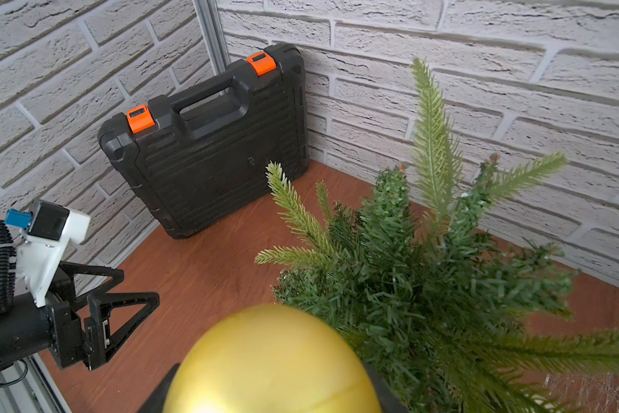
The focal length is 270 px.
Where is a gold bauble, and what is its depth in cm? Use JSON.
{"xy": [273, 403], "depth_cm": 6.5}
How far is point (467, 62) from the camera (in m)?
0.400
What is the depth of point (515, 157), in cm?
44.0
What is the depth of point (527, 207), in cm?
47.7
